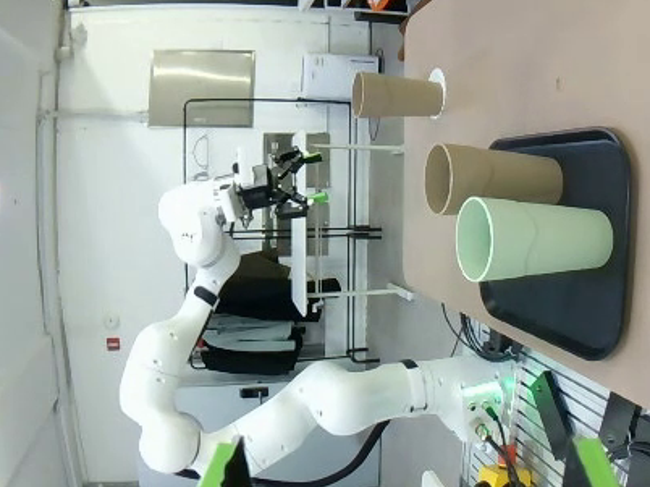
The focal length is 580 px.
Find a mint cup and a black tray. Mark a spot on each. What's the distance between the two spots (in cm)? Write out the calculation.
Mint cup: at (506, 238), depth: about 55.0 cm
Black tray: at (574, 309), depth: about 67.9 cm
Gap across the image: about 14.0 cm
Depth gap = 67.9 - 55.0 = 12.9 cm
Straight-line distance = sqrt(gap across the image^2 + depth gap^2) = sqrt(14.0^2 + 12.9^2) = 19.0 cm
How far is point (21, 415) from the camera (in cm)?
317.9
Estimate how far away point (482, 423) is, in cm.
111.4
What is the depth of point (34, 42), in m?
3.39
